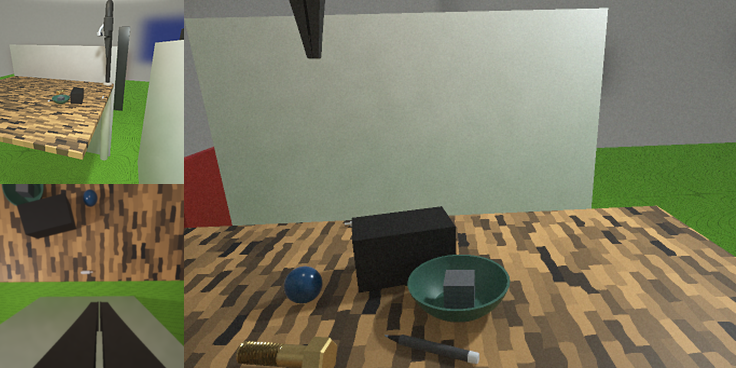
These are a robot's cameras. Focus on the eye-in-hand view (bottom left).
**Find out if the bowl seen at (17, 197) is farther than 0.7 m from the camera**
No

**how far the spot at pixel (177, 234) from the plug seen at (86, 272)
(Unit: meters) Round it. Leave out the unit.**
0.31

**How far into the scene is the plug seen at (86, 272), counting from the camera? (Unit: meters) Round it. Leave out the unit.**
0.40

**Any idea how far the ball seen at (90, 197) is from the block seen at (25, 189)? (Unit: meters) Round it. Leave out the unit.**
0.18

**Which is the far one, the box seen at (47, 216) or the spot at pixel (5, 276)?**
spot at pixel (5, 276)

